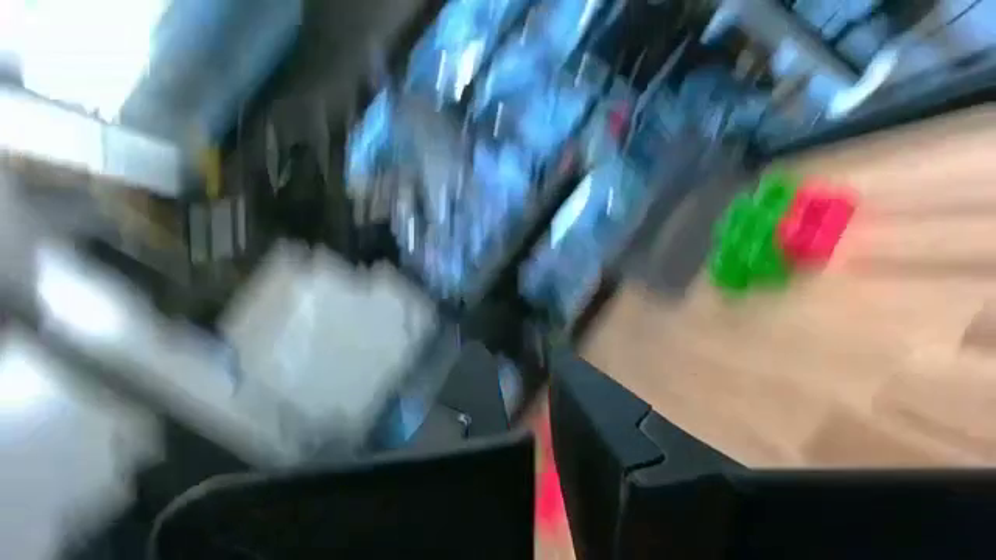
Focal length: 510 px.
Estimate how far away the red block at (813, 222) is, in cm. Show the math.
Actual size ≈ 6.8 cm
Edges: (793, 263), (831, 188)
Size in the image = √((831 − 793)² + (263 − 188)²) = 84 px
Distance = focal length × actual size ÷ size in the image = 510 × 6.8 ÷ 84 = 41.3 cm
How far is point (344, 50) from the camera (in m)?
2.17
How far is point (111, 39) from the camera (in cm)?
205.8
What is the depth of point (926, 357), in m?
0.27
